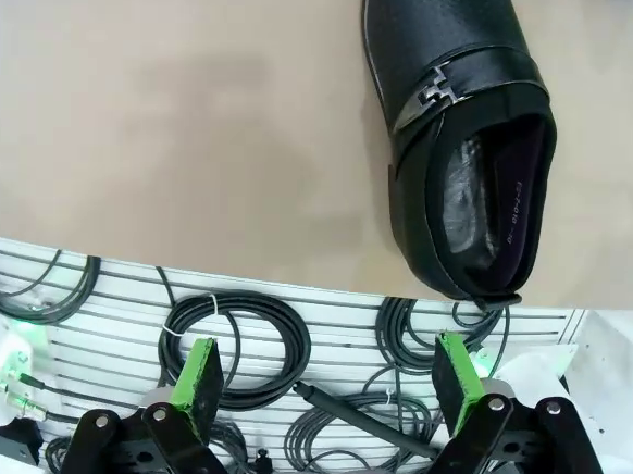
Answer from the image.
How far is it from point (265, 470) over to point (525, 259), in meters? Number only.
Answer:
0.476
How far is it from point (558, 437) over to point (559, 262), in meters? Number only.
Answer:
0.290
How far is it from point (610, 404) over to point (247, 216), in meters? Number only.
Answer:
1.781
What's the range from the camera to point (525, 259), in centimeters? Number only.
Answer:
19.9
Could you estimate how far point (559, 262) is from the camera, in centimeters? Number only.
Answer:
31.5
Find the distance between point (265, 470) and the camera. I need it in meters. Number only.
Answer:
0.494
